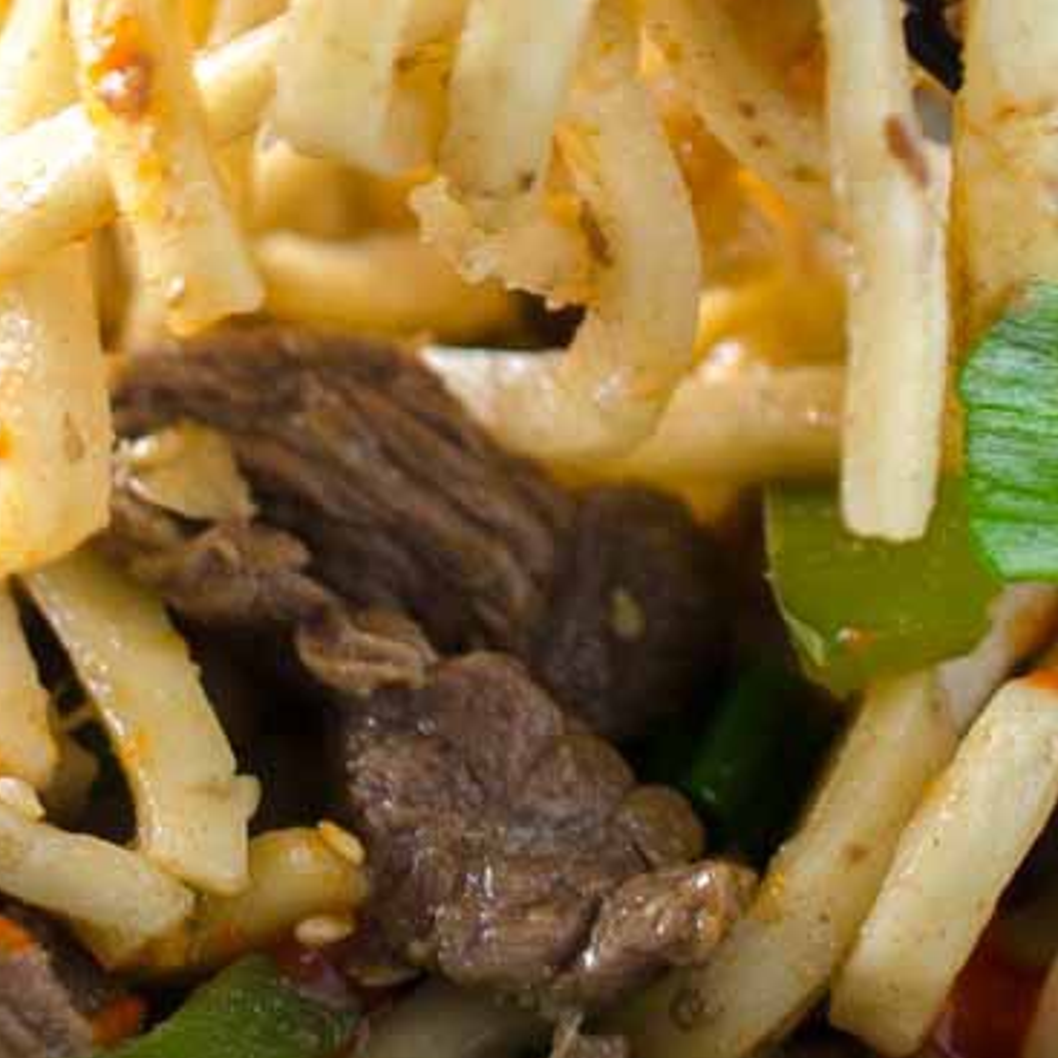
Estimate depth: pixel (211, 534).
Answer:
That's 397 millimetres.
Distance of the sliced beef at (416, 526) from the lens?
Answer:
400 millimetres from the camera.
What's the camera's distance to the green onion slice at (993, 482)?
Answer:
About 386 millimetres from the camera.
